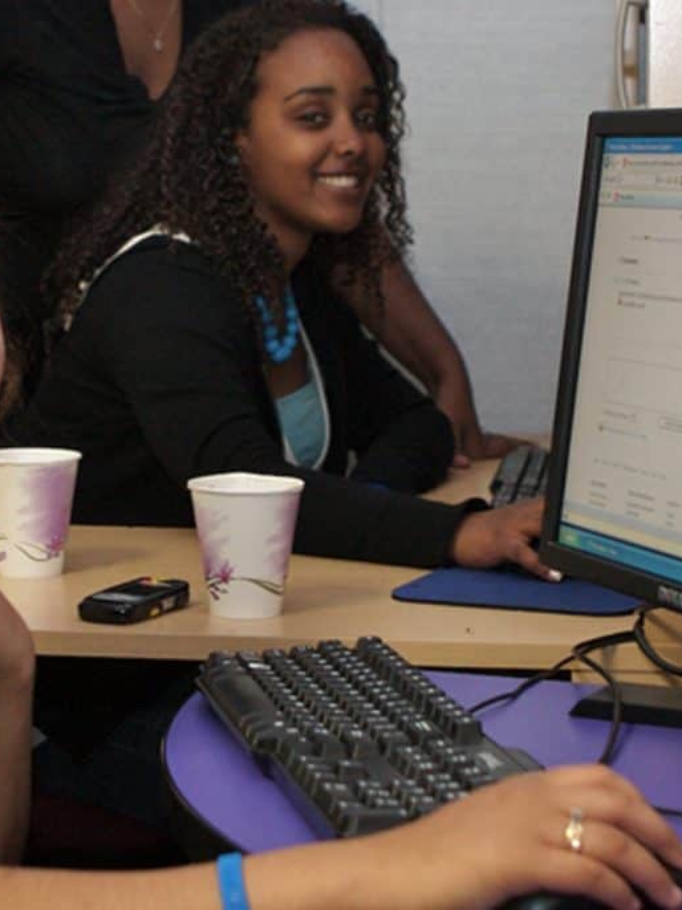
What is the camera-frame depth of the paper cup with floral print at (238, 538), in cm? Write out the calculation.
Edge pixels: (245, 472), (245, 621)
Actual span across the line of sight ≈ 13.2 cm
Span in pixels = 621 - 472 = 149 px
Focal length ≈ 1770 px
Distance from the camera = focal length * actual span / span in pixels = 1770 * 13.2 / 149 = 156.8 cm
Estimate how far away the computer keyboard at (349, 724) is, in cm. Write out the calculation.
Edge pixels: (199, 677), (540, 765)
Actual span across the line of sight ≈ 21.6 cm
Span in pixels = sqrt((540 - 199)^2 + (765 - 677)^2) = 352 px
Distance from the camera = focal length * actual span / span in pixels = 1770 * 21.6 / 352 = 108.6 cm
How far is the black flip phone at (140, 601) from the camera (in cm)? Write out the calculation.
Edge pixels: (79, 618), (190, 586)
Actual span across the line of sight ≈ 10.3 cm
Span in pixels = sqrt((190 - 79)^2 + (618 - 586)^2) = 116 px
Distance from the camera = focal length * actual span / span in pixels = 1770 * 10.3 / 116 = 157.2 cm
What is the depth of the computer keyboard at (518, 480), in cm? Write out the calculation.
Edge pixels: (519, 446), (519, 501)
Actual span across the line of sight ≈ 6.7 cm
Span in pixels = 501 - 446 = 55 px
Distance from the camera = focal length * actual span / span in pixels = 1770 * 6.7 / 55 = 215.6 cm
